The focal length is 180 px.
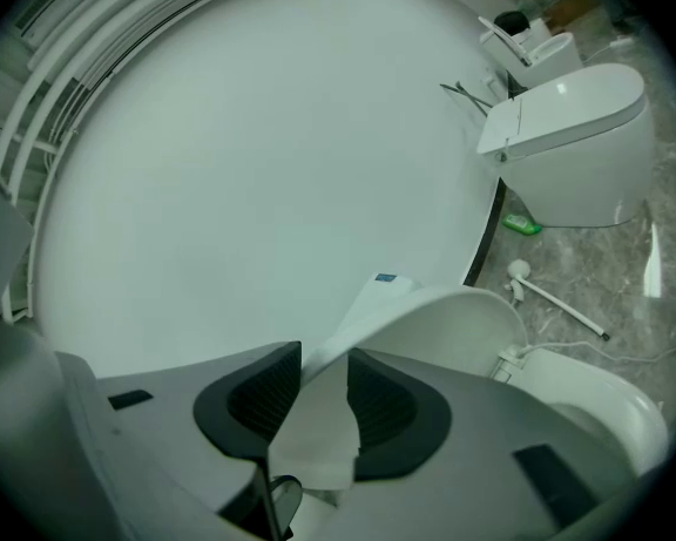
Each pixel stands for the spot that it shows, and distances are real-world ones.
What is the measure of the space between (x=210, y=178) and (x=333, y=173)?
17.67 inches

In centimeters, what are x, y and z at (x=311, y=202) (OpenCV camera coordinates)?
(-9.1, -23.8, 58.9)

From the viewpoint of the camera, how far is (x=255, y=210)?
1.797ft

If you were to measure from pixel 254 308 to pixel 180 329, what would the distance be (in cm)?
32.2

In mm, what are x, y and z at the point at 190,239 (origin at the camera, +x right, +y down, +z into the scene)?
(-515, -102, 502)

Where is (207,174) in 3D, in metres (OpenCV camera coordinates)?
(-0.463, -0.340, 0.486)

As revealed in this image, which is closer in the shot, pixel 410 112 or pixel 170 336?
pixel 170 336

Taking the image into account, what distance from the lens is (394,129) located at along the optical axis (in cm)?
63.0

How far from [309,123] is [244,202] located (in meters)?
0.392

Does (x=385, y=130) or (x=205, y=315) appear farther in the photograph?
(x=385, y=130)

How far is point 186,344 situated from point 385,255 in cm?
85.4

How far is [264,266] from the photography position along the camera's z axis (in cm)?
57.6

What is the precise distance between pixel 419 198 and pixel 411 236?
169 mm

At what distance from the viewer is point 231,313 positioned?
0.565 metres

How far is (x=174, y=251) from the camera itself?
487mm

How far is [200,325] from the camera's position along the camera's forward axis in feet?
1.765

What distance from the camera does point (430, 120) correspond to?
2.175 ft

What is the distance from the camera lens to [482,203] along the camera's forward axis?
0.784m

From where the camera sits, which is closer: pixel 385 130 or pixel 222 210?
pixel 222 210

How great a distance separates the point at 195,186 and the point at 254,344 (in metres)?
0.618

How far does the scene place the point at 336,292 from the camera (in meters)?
0.645
